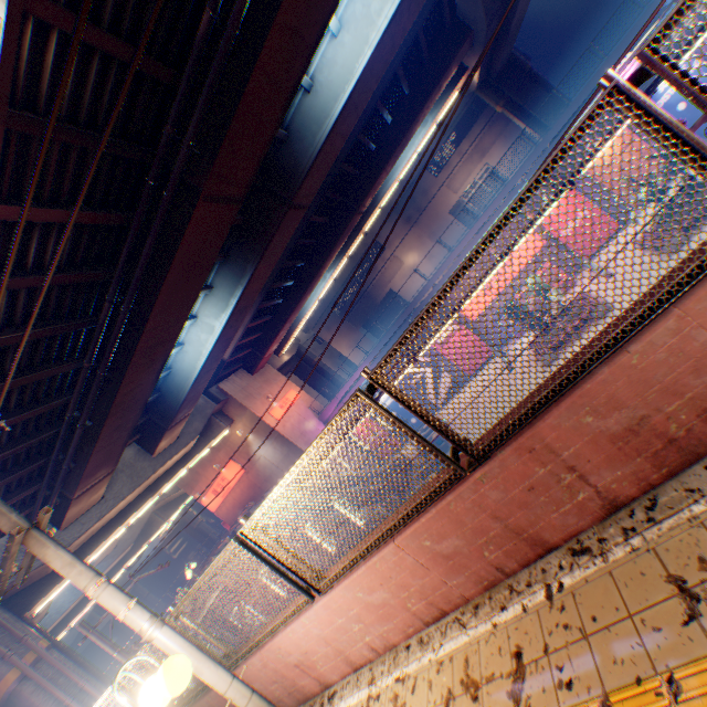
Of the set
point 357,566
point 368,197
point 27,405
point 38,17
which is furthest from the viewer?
point 368,197

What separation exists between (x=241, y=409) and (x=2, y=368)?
18.6 m

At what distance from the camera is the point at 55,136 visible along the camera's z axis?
6.57m

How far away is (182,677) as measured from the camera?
2.96 m

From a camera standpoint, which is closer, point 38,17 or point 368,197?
point 38,17

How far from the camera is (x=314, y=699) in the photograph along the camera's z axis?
15.6ft

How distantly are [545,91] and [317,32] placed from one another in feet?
89.9

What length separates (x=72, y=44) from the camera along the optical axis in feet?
6.59

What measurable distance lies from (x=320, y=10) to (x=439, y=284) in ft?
40.0

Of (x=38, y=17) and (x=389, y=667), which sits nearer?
(x=389, y=667)

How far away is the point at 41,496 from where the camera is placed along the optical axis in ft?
47.7

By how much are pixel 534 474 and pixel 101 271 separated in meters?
11.3

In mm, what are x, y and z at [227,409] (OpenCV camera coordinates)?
(-10030, 4424, 28031)

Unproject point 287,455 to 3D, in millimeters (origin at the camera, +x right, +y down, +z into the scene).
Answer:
(-5227, 8125, 28109)

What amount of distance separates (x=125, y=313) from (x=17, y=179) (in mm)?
4033

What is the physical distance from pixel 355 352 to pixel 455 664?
157 feet

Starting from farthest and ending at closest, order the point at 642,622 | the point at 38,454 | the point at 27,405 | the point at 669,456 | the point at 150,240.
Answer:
the point at 38,454 > the point at 27,405 > the point at 150,240 > the point at 669,456 > the point at 642,622

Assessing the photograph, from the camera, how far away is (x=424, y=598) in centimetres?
367

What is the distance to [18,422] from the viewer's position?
10.8m

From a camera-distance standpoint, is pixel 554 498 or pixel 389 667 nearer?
pixel 554 498

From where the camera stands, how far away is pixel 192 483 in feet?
105

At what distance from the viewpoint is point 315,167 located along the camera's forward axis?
1352 cm

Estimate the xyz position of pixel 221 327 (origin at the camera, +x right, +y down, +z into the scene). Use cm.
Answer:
(-615, -121, 1647)
